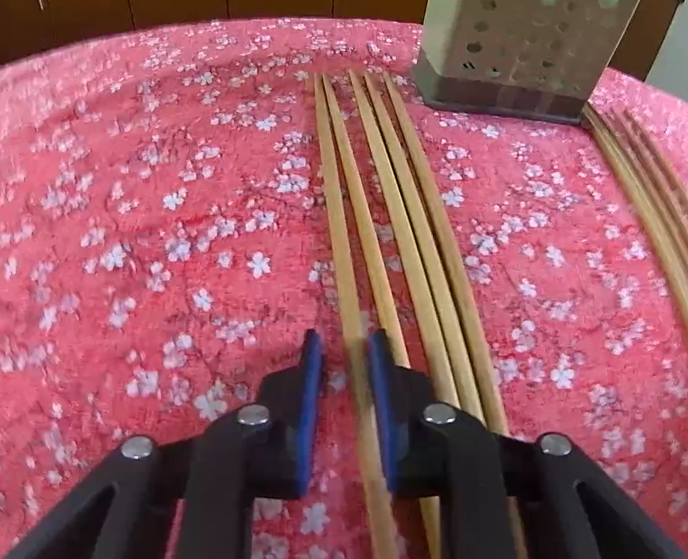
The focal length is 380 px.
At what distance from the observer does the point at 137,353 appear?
0.120m

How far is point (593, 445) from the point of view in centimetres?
11.2

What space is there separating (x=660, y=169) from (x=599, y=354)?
0.199m

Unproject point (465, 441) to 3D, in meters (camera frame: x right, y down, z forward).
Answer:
(0.024, 0.033, 0.069)

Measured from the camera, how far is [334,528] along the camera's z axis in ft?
0.320

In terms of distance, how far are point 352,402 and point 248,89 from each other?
188 millimetres

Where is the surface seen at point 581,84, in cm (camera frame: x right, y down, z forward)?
(16.1, -12.8, 19.6)

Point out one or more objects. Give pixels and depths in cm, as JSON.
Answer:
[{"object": "pink floral tablecloth", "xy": [97, 217], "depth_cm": 14.9}, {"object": "perforated utensil holder", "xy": [528, 13], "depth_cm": 15.3}]

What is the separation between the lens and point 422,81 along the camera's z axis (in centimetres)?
21.5

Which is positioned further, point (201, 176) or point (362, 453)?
point (201, 176)

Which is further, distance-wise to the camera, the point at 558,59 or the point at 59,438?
the point at 558,59

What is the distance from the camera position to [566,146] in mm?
205

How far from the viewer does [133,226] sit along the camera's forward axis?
0.485 feet

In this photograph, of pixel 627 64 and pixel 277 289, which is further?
pixel 627 64

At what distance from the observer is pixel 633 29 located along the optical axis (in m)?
1.010

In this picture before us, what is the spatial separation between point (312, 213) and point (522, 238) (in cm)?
9.5

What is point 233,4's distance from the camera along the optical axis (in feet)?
3.350

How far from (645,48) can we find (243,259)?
1.977 metres
